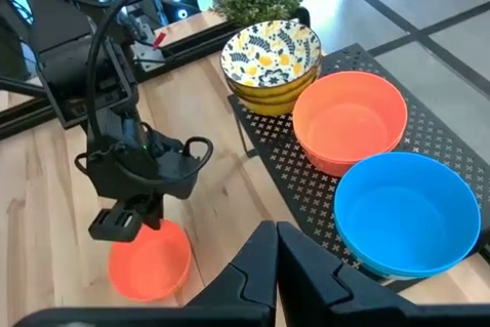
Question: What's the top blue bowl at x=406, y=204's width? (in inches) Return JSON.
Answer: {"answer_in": 4.7}

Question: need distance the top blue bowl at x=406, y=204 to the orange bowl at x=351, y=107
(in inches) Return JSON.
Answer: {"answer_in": 5.5}

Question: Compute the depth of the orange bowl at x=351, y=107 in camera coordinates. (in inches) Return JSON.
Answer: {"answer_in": 15.9}

